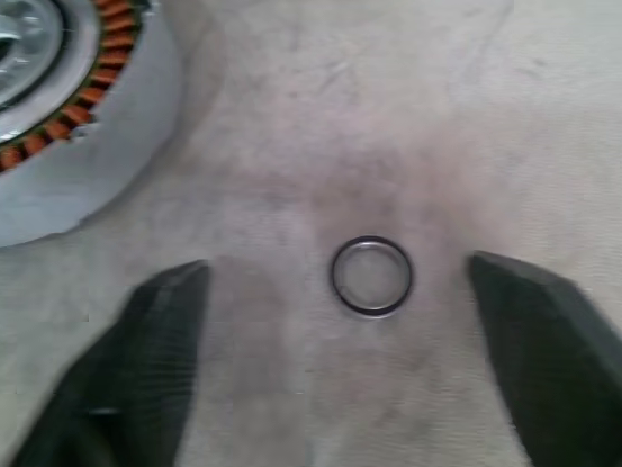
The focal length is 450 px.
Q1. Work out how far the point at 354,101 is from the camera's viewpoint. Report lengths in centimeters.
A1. 13.3 centimeters

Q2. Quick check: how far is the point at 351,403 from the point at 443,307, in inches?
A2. 1.2 inches

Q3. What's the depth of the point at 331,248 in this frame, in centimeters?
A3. 11.6 centimeters

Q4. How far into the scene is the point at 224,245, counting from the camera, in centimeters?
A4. 11.7 centimeters

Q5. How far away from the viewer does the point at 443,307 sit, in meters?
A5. 0.109 meters

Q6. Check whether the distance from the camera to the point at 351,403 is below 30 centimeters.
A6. yep

